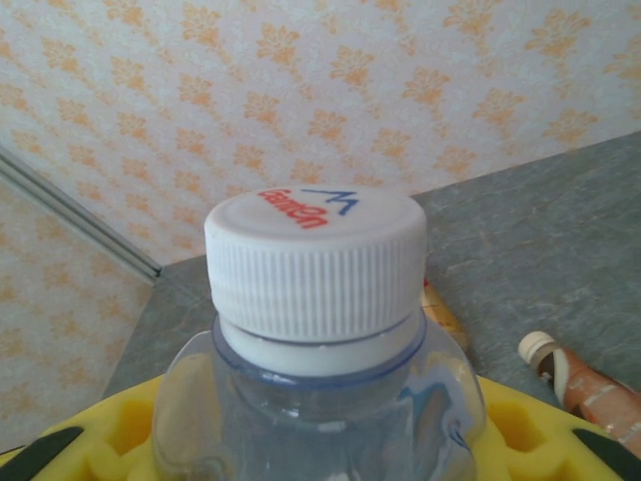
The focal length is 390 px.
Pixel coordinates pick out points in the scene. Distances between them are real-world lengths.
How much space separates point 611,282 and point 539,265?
6.8 cm

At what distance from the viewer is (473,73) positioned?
460mm

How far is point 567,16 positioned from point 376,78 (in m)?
0.207

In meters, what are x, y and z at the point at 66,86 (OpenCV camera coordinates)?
(-0.379, -0.221, 0.569)

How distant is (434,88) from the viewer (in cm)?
48.2

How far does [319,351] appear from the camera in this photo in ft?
0.256

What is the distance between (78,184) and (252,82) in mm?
446

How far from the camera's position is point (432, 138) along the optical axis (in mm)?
536

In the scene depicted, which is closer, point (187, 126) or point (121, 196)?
point (187, 126)

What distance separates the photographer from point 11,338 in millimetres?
664

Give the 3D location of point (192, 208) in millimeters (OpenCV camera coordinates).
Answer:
(-248, -53, 736)

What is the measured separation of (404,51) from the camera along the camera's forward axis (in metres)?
0.454

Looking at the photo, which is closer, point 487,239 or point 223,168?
point 487,239

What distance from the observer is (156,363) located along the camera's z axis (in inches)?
26.55

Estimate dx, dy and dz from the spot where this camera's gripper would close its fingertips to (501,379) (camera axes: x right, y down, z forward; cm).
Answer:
(17.3, 10.4, 28.9)

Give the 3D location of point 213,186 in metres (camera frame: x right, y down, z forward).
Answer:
(-0.193, -0.088, 0.681)

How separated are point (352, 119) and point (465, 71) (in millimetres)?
153

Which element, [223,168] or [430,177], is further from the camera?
[223,168]

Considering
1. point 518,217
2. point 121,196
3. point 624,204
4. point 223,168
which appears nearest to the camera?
point 624,204

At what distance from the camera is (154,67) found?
0.523 meters

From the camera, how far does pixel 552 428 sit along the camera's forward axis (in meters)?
0.063

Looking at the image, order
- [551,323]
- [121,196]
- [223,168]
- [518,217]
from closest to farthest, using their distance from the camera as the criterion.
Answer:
[551,323] < [518,217] < [223,168] < [121,196]

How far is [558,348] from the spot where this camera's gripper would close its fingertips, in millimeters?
330

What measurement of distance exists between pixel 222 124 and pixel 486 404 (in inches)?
22.51

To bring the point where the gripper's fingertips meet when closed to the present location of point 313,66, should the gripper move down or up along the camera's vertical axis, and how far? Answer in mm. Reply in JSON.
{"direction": "up", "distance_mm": 248}

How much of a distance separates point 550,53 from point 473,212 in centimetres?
20.3

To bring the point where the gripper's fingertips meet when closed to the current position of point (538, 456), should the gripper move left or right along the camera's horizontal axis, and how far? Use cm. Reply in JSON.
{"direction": "right", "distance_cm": 3.1}
